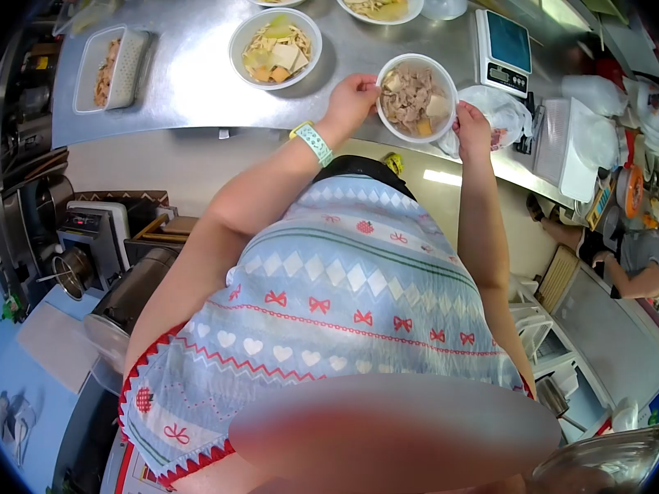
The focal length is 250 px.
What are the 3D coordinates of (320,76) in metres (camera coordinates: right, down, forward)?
(-0.020, -0.335, 0.416)

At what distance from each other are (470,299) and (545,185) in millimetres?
630

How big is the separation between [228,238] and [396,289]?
19.9cm

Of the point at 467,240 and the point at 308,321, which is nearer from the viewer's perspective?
the point at 308,321

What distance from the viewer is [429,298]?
21.5cm

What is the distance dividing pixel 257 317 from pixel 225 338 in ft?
0.10

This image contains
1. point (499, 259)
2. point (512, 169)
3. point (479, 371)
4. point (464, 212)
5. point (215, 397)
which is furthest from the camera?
point (512, 169)

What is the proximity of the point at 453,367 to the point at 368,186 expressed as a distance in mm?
291

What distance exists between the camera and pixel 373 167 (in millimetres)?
457

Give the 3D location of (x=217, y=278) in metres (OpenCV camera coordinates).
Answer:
(-0.110, 0.030, 0.231)

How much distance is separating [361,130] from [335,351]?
44.2 centimetres

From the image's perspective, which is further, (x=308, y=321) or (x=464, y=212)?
(x=464, y=212)

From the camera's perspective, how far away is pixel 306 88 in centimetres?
43.0

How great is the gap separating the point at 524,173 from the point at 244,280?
735 millimetres

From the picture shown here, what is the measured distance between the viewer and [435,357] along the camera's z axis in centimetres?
18.5

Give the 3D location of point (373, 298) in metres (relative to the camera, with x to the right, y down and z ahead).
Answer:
(0.037, 0.043, 0.209)

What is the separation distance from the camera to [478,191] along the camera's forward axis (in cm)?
35.1

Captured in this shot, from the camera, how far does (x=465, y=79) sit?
401mm

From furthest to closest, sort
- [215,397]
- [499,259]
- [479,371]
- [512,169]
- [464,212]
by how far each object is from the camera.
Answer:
[512,169], [464,212], [499,259], [479,371], [215,397]

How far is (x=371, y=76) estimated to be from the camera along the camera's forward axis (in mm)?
355

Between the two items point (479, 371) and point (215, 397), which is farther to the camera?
point (479, 371)

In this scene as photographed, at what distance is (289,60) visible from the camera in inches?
14.02

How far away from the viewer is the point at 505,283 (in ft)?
1.09
